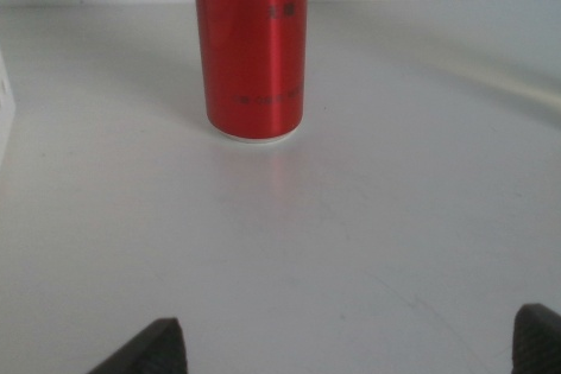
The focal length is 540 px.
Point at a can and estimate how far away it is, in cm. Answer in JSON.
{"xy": [252, 65], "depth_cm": 28.9}
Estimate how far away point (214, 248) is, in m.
0.250
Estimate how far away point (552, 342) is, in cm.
9.8
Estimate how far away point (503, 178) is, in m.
0.314
